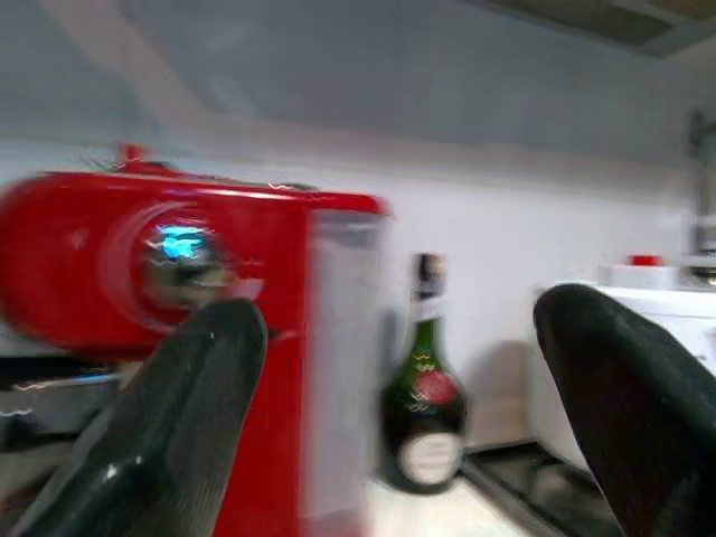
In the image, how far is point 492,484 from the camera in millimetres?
459

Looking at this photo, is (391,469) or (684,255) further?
(684,255)

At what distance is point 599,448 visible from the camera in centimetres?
7.7

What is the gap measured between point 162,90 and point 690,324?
538mm

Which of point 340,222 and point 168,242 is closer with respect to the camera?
point 168,242

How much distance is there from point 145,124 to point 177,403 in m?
0.47

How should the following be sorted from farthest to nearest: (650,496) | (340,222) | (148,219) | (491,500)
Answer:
(491,500) → (340,222) → (148,219) → (650,496)

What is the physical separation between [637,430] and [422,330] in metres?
0.41

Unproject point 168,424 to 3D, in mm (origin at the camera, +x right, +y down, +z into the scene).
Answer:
(-25, 20, 58)

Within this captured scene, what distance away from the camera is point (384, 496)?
0.46m

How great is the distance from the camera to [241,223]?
0.27 meters

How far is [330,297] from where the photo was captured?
0.32 m

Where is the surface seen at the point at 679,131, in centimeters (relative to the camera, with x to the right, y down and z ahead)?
(56.4, -24.9, 80.5)

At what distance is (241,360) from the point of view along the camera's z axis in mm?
84

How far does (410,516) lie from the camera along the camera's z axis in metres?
0.42

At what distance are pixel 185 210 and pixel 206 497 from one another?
21.6cm

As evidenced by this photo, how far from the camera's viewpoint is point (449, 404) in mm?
465

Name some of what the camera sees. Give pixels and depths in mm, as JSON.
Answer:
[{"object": "red machine", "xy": [112, 302], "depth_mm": 253}]
